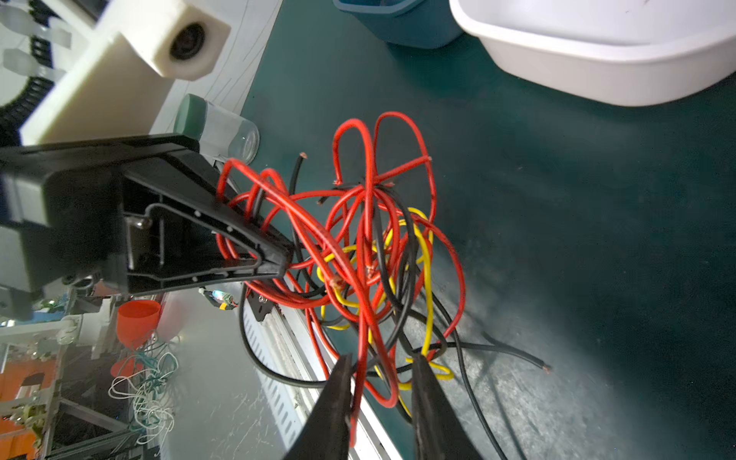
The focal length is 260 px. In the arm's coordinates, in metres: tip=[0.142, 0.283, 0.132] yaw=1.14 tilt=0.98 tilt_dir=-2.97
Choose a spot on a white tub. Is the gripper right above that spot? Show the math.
White tub: at (614, 51)
Spot straight below the gripper: (377, 369)
Gap right in the image ~ 0.090 m
Gap up in the image ~ 0.118 m
Image right, in the arm's axes = (cos(yaw), sin(yaw)) = (cos(1.14), sin(1.14)) = (0.418, 0.909)
Image up, in the arm's axes = (-sin(yaw), cos(yaw)) = (-0.909, 0.418)
Move = gap right * image right + gap up * image up = 0.090 * (0.418, 0.909) + 0.118 * (-0.909, 0.418) = (-0.070, 0.131) m
New position = tip + move = (0.142, 0.283) + (-0.070, 0.131) = (0.072, 0.414) m
Distance to move = sqrt((-0.070)**2 + 0.131**2) = 0.149 m
Lined up (within 0.02 m)? 0.149 >= 0.02, so no
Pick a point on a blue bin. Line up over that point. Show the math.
Blue bin: at (410, 23)
Spot straight below the gripper: (377, 369)
Gap right in the image ~ -0.016 m (measured parallel to the ground, though from here the point appears right of the landing spot)
Gap up in the image ~ 0.231 m
Image right, in the arm's axes = (cos(yaw), sin(yaw)) = (cos(1.14), sin(1.14)) = (0.418, 0.909)
Image up, in the arm's axes = (-sin(yaw), cos(yaw)) = (-0.909, 0.418)
Move = gap right * image right + gap up * image up = -0.016 * (0.418, 0.909) + 0.231 * (-0.909, 0.418) = (-0.217, 0.082) m
New position = tip + move = (0.142, 0.283) + (-0.217, 0.082) = (-0.075, 0.365) m
Distance to move = sqrt((-0.217)**2 + 0.082**2) = 0.232 m
Lined up to begin with (within 0.02 m)? 0.232 >= 0.02, so no
